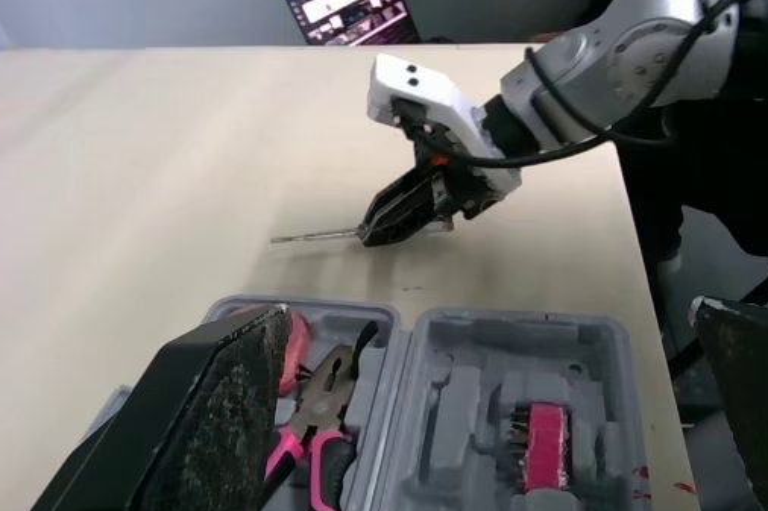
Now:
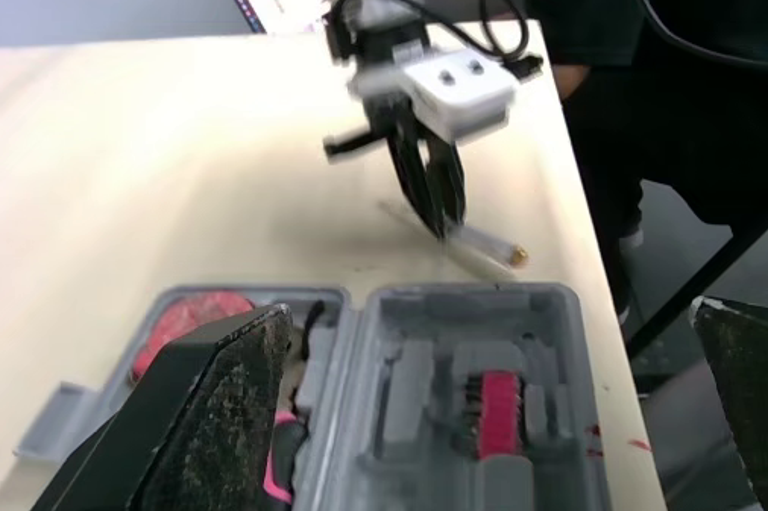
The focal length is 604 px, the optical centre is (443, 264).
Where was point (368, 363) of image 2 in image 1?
[416, 386]
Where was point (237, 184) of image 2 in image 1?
[290, 197]
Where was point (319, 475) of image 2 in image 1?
[366, 496]
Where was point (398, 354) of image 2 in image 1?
[446, 378]
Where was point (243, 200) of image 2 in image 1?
[296, 214]
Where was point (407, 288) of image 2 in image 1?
[456, 313]
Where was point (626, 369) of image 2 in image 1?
[673, 410]
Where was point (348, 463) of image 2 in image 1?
[394, 486]
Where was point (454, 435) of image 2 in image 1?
[500, 466]
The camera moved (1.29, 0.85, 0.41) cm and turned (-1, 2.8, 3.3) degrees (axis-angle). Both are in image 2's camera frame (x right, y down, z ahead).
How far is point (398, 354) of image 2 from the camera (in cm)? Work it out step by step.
Same point in image 1: (446, 378)
Lens distortion: small
With the camera's turn undone = (446, 378) rotated by (1, -2.8, -3.3) degrees = (423, 368)
Disparity in x = 423 - 398 = 25 px
Pixels from centre = 423 - 443 = -20 px
Depth = (focal length * move right - pixels from centre * move ahead) / disparity = (604 * 1.29 - (-20) * 0.41) / 25 = (779.16 - (-8.2)) / 25 = 787.36 / 25 = 31.5 cm
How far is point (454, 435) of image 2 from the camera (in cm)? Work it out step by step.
Same point in image 1: (500, 466)
Lens distortion: small
With the camera's turn undone = (500, 466) rotated by (1, -2.8, -3.3) degrees = (481, 451)
Disparity in x = 481 - 454 = 27 px
Pixels from centre = 481 - 443 = 38 px
Depth = (focal length * move right - pixels from centre * move ahead) / disparity = (604 * 1.29 - 38 * 0.41) / 27 = (779.16 - 15.58) / 27 = 763.58 / 27 = 28.3 cm
